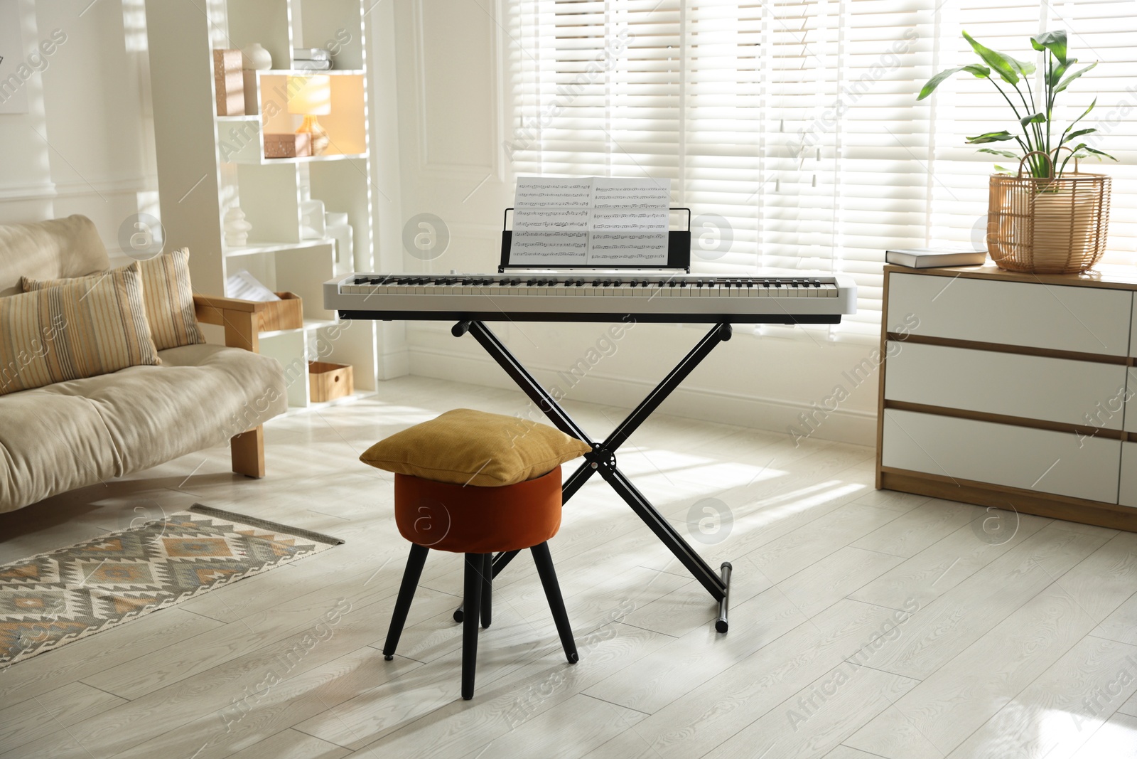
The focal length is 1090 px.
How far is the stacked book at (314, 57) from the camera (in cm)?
466.4
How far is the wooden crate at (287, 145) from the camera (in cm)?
456.6
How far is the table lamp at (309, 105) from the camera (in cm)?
475.4
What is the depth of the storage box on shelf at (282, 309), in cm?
459.0
